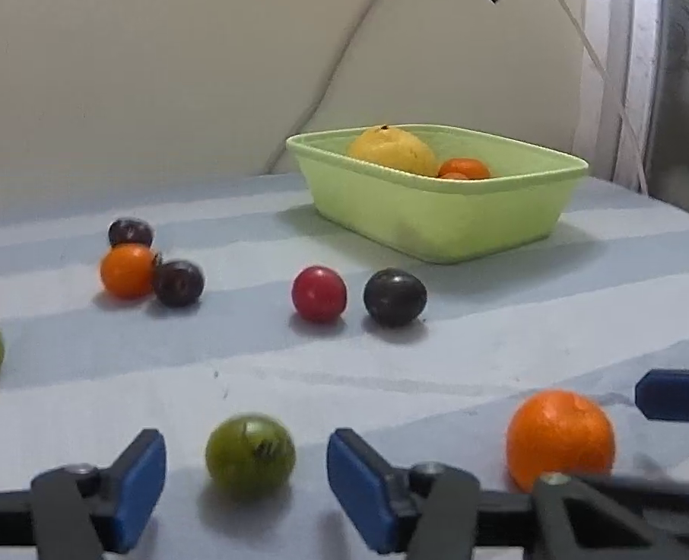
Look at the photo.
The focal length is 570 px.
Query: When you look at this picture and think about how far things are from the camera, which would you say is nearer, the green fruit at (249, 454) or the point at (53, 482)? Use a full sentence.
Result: Of the green fruit at (249, 454) and the point at (53, 482), the one in front from the camera's view is the point at (53, 482).
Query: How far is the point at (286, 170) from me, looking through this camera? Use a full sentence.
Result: Along the camera's viewing axis, the point at (286, 170) is 54.7cm out.
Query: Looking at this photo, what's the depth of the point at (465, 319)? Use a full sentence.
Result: The estimated depth of the point at (465, 319) from the camera is 27.3cm.
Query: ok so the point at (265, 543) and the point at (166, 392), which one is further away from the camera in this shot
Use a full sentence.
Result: Of the point at (265, 543) and the point at (166, 392), the one with the larger depth is the point at (166, 392).
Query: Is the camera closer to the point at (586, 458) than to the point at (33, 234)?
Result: Yes
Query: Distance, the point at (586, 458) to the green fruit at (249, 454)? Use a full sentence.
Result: A straight line from the point at (586, 458) to the green fruit at (249, 454) would be 10.2cm long.
